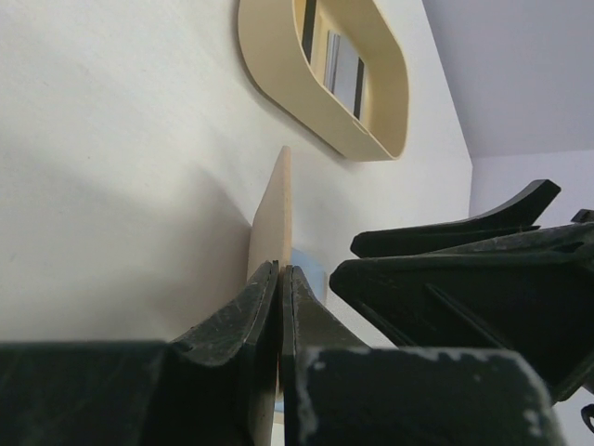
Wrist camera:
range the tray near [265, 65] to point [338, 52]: 114 millimetres
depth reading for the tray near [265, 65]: 225 millimetres
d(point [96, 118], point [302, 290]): 112 millimetres
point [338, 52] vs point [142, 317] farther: point [338, 52]
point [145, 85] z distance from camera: 180 millimetres
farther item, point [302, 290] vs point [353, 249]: point [353, 249]
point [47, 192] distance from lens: 145 millimetres
